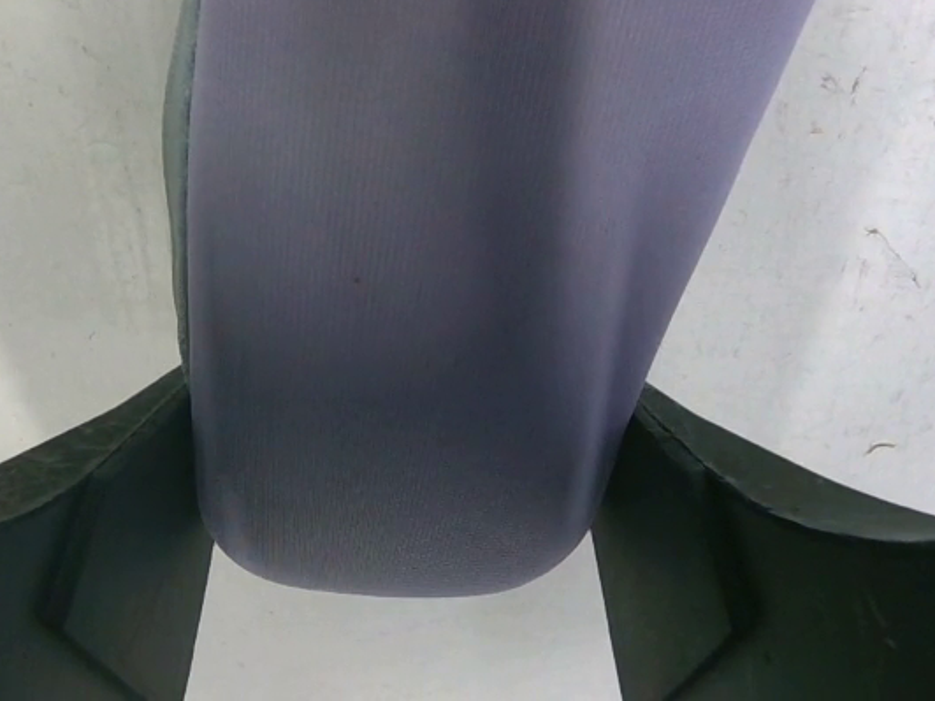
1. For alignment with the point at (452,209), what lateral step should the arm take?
Close to 0.7 centimetres to the right.
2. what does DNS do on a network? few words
translates domain names to IP addresses
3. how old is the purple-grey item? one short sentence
Can't tell its age from a photo.
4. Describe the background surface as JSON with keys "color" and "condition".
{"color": "off-white", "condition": "scuffed, with small marks and bits of debris"}
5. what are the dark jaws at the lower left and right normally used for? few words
gripping and holding objects
